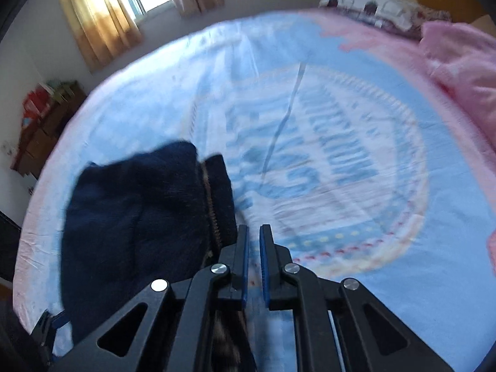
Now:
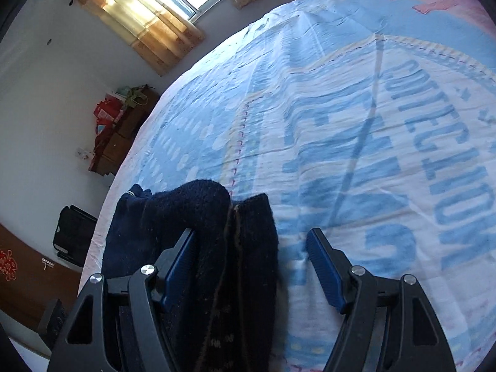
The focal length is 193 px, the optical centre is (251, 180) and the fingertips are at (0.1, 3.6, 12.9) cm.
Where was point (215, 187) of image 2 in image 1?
[191, 145]
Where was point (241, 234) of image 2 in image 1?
[208, 174]
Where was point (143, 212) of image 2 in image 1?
[120, 171]
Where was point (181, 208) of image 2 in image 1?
[164, 159]
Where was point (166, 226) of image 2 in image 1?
[150, 176]
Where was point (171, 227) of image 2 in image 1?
[154, 176]
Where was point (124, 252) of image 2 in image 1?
[93, 212]
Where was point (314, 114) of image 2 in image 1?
[248, 113]
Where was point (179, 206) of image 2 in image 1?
[162, 158]
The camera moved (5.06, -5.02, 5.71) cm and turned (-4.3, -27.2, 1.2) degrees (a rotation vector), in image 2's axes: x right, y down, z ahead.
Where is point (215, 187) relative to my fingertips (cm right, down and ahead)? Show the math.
Same point in image 1: (191, 145)
Lens distortion: small
With the camera's turn undone = (191, 145) rotated by (4.3, 27.2, -1.2) degrees = (284, 131)
Shift in x = 284 - 215 = 69 px
Pixels from centre = 284 - 251 = 33 px
Depth = (focal length · move right - pixels from centre · move ahead) / shift = (193 · 5.06 - 33 · 5.71) / 69 = (976.58 - 188.43) / 69 = 788.15 / 69 = 11.4 cm
Right of the camera = (x - centre x) · depth / focal length = (215 - 251) · 11.4 / 193 = -2.1 cm
Down from the camera = (y - centre y) · depth / focal length = (187 - 180) · 11.4 / 193 = 0.4 cm
From the fingertips = (right, down, depth) - fingertips = (-2.1, 0.4, 11.4) - (0.1, 3.6, 12.9) = (-2.2, -3.2, -1.5) cm
Between the fingers? no
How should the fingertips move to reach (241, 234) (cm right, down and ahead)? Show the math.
Same point in image 1: (208, 174)
Lens distortion: small
With the camera's turn undone = (208, 174) rotated by (4.3, 27.2, -1.2) degrees = (301, 159)
Shift in y = 159 - 234 = -75 px
Pixels from centre = 159 - 180 = -21 px
Depth = (focal length · move down - pixels from centre · move ahead) / shift = (193 · (-5.02) - (-21) · 5.71) / (-75) = (-968.86 - (-119.91)) / (-75) = -848.95 / (-75) = 11.3 cm
Right of the camera = (x - centre x) · depth / focal length = (241 - 251) · 11.3 / 193 = -0.6 cm
Down from the camera = (y - centre y) · depth / focal length = (234 - 180) · 11.3 / 193 = 3.2 cm
From the fingertips = (right, down, depth) - fingertips = (-0.6, 3.2, 11.3) - (0.1, 3.6, 12.9) = (-0.7, -0.4, -1.6) cm
Between the fingers? yes
